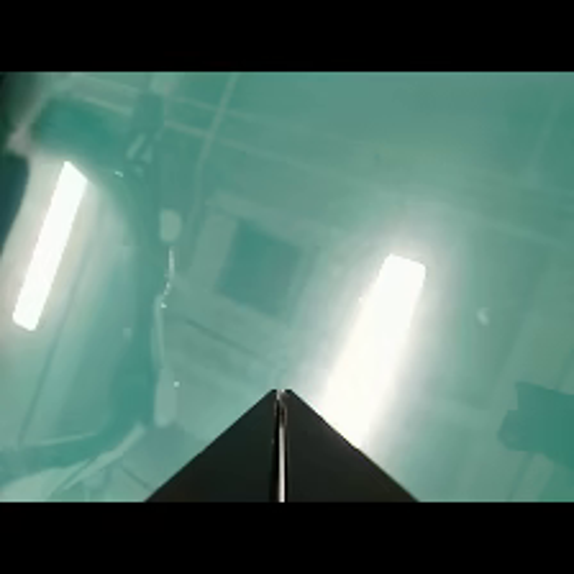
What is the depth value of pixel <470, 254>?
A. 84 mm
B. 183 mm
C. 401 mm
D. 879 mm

C

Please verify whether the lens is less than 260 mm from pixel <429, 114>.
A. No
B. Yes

A

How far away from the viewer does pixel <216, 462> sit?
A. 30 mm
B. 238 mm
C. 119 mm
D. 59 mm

C

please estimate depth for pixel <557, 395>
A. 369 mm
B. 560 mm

A

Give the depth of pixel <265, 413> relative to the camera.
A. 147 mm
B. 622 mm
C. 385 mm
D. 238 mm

A

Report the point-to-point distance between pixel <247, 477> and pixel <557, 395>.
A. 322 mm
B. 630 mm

A

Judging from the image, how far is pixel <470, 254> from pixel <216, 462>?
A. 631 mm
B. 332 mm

B

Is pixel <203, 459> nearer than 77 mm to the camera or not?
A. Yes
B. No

B

